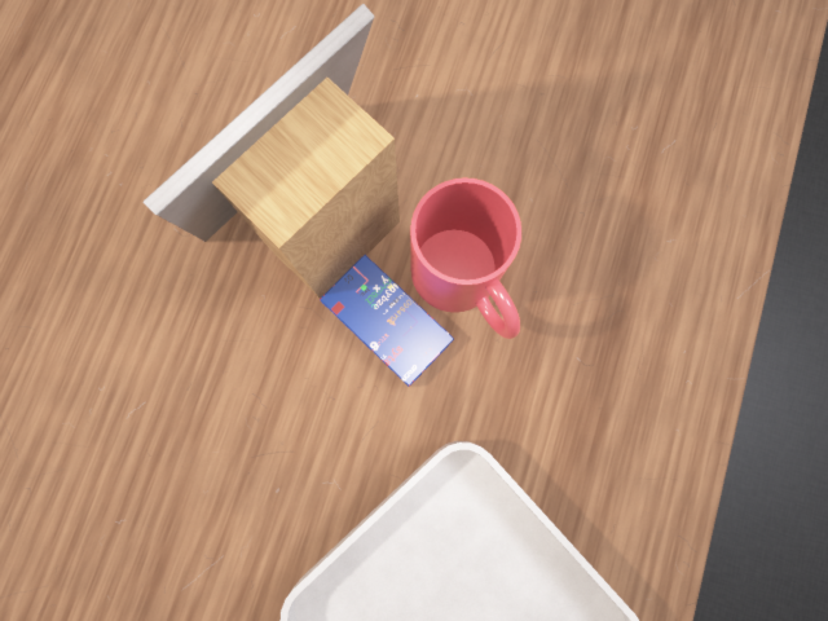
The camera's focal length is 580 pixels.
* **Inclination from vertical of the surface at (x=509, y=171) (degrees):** 90°
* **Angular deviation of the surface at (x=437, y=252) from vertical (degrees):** 90°
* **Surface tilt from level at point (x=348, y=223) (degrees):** 90°
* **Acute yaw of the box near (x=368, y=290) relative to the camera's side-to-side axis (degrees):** 44°
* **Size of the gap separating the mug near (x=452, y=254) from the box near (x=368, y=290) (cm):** 0.8 centimetres
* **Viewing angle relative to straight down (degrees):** 10°
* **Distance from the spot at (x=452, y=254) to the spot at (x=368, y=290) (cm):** 7.3 centimetres
